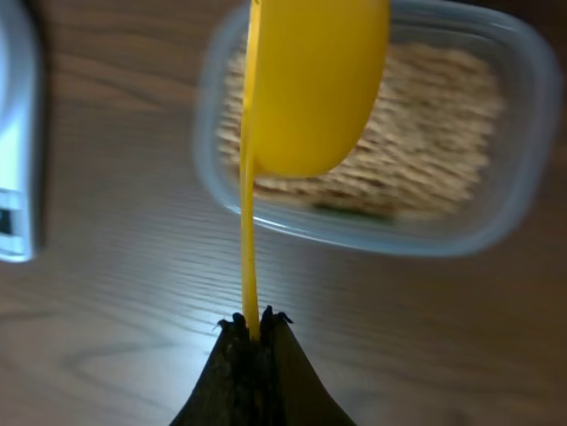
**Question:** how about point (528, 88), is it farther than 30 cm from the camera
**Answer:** nope

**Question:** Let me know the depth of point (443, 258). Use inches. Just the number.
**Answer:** 10.6

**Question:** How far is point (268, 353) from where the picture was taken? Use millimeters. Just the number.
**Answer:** 78

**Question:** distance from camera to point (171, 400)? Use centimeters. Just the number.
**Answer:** 31.3

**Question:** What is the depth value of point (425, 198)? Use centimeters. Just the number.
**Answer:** 22.2

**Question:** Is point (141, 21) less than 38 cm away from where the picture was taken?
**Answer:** yep

